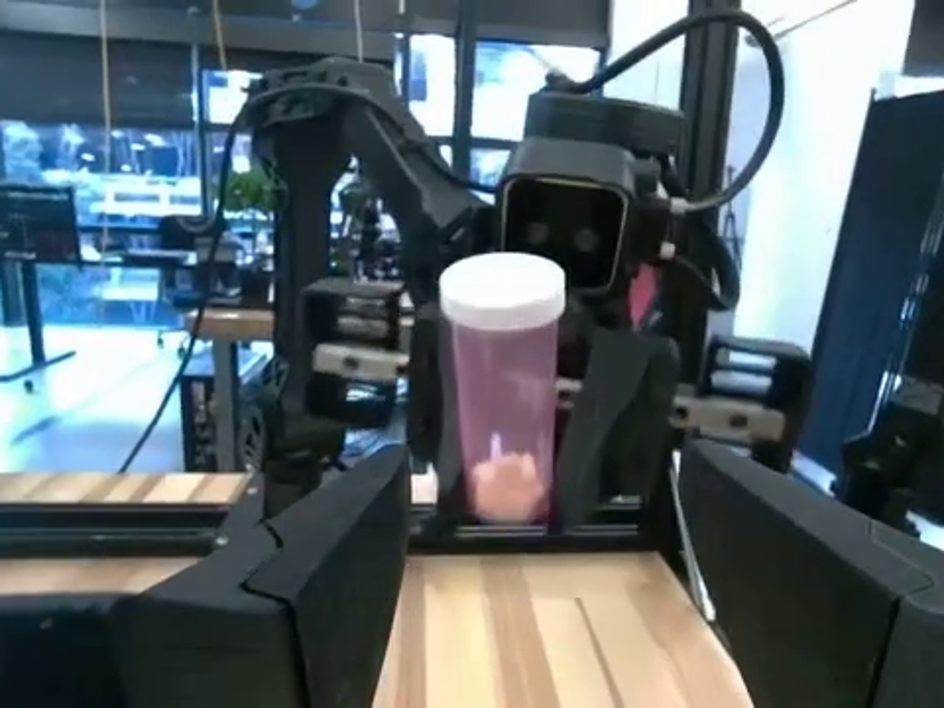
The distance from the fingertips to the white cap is 42 millimetres.
